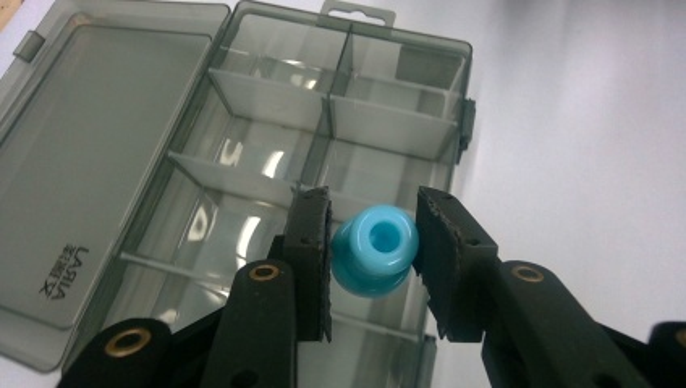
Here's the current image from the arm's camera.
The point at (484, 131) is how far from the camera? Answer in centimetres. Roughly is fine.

The depth is 21 centimetres.

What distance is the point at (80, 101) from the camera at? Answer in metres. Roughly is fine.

Roughly 0.22 metres from the viewpoint.

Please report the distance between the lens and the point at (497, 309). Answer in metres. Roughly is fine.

The depth is 0.06 metres.

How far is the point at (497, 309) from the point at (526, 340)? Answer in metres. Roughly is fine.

That's roughly 0.01 metres.

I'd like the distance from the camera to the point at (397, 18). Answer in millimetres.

Close to 241 millimetres.

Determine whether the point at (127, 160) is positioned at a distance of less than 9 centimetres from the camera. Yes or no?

No.

